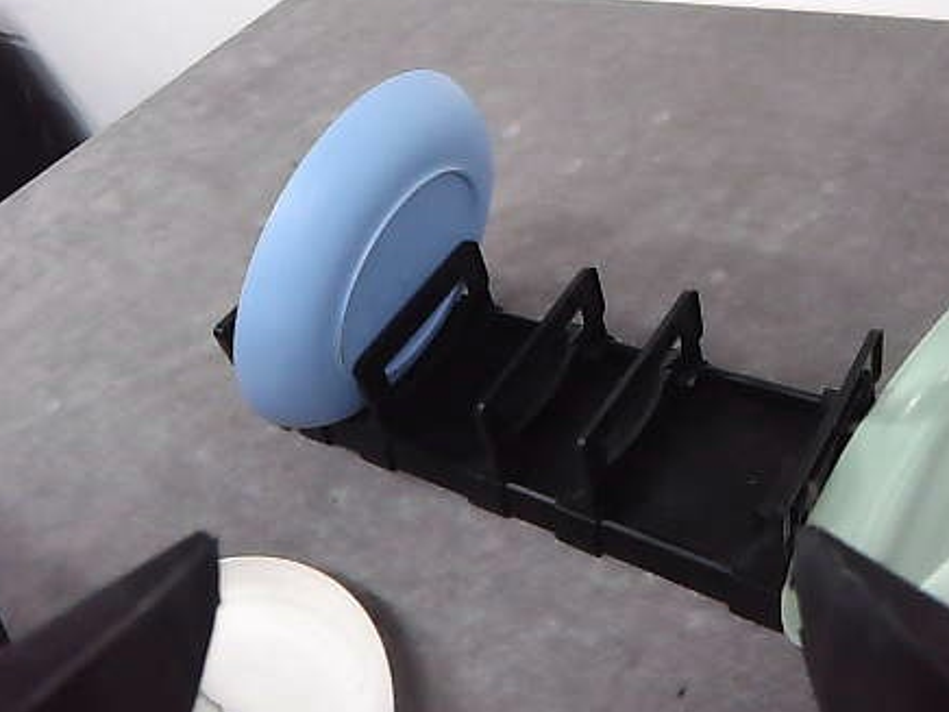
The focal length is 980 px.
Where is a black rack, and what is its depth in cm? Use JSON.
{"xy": [662, 460], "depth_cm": 48.2}
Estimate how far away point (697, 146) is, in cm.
67.5
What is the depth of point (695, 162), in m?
0.662
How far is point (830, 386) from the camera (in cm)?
49.8
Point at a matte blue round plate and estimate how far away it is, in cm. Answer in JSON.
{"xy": [386, 192], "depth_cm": 44.4}
